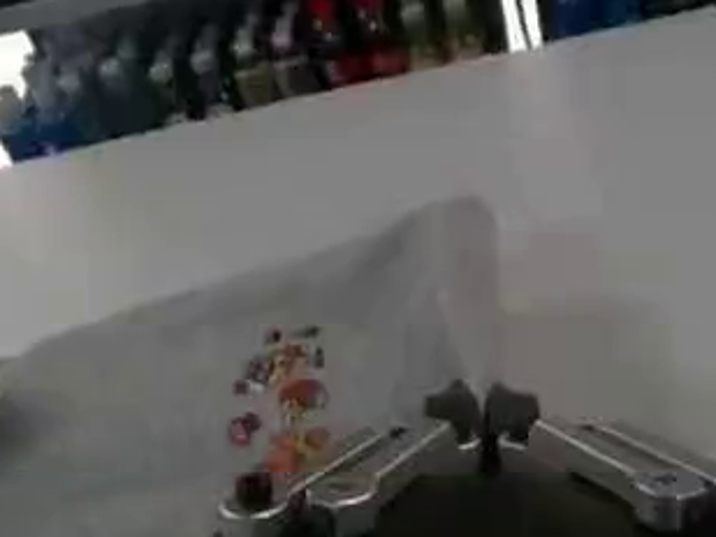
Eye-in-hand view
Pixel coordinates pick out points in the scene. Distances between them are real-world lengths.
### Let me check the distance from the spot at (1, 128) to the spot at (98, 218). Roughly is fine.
The spot at (1, 128) and the spot at (98, 218) are 1058 mm apart.

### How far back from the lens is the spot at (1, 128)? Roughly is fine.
Seen from the camera, the spot at (1, 128) lies at a depth of 1388 mm.

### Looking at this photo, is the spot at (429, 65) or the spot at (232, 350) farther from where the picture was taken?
For the spot at (429, 65) versus the spot at (232, 350), the deeper object is the spot at (429, 65).

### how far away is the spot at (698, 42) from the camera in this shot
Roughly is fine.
Seen from the camera, the spot at (698, 42) lies at a depth of 428 mm.

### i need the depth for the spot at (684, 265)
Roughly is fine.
The estimated depth of the spot at (684, 265) from the camera is 290 mm.

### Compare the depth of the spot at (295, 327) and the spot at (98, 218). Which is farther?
Comparing how far the spot at (295, 327) and the spot at (98, 218) are from the camera, the farther is the spot at (98, 218).

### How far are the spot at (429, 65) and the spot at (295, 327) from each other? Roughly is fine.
The estimated distance from the spot at (295, 327) to the spot at (429, 65) is 1008 mm.

